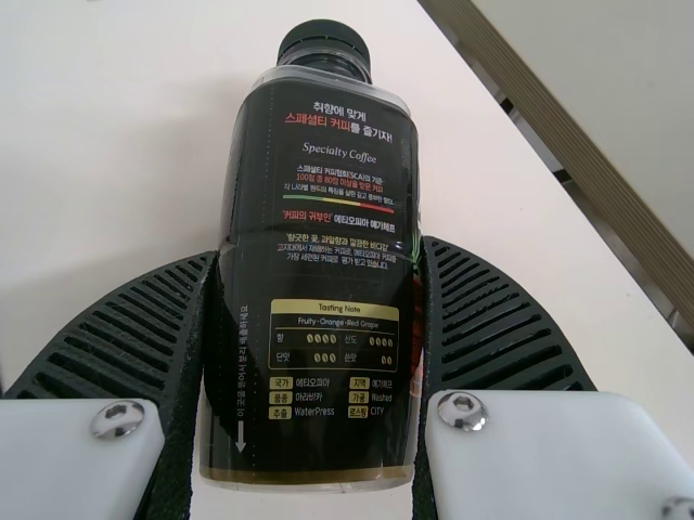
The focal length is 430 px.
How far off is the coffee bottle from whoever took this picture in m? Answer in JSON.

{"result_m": 0.099}

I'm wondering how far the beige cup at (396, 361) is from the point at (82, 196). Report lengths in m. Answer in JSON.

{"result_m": null}

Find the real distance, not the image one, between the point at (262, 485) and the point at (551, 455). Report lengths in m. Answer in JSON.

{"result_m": 0.060}

